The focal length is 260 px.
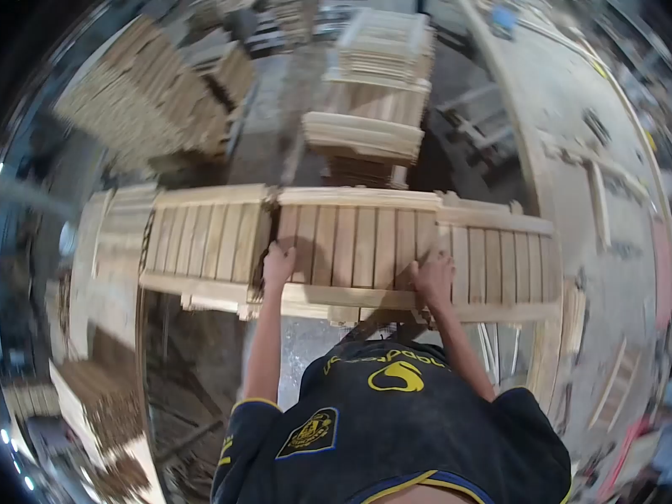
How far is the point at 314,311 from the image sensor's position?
2.597 feet

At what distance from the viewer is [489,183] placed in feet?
4.659

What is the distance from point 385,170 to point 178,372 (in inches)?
68.17

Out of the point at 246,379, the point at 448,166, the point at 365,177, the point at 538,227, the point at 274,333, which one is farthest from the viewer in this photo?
the point at 448,166

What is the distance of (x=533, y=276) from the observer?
22.58 inches

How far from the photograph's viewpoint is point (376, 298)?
59.7cm

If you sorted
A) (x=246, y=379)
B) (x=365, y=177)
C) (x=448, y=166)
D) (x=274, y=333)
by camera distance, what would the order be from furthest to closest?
(x=448, y=166), (x=365, y=177), (x=274, y=333), (x=246, y=379)

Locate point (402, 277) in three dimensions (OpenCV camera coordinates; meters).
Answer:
(0.159, 0.061, 0.606)

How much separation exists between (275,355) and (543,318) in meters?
0.750

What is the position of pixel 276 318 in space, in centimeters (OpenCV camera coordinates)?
(-12.3, 13.5, 50.6)

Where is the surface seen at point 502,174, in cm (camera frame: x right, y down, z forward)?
(109.9, -53.0, 140.6)

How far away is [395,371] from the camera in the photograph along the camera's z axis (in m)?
0.304

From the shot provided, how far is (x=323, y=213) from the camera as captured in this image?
664mm

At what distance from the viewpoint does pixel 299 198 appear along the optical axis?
67.9cm

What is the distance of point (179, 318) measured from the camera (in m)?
1.552

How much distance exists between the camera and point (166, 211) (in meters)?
0.677

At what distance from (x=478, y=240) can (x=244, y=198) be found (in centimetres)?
63.4

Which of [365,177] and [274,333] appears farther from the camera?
[365,177]

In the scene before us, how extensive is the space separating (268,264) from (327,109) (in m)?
0.660

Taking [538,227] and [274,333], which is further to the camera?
[538,227]

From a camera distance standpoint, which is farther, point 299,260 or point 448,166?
point 448,166

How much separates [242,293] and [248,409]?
32.4 centimetres

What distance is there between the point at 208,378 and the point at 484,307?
1.562 m
